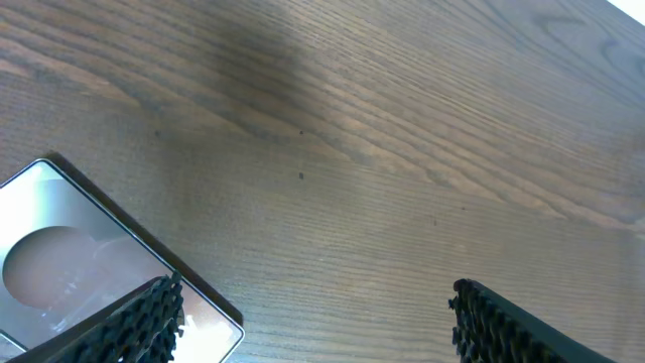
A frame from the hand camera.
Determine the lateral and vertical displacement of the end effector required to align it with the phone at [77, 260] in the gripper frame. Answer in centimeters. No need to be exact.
left 14 centimetres / down 5 centimetres
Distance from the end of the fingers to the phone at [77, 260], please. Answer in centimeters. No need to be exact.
17 centimetres
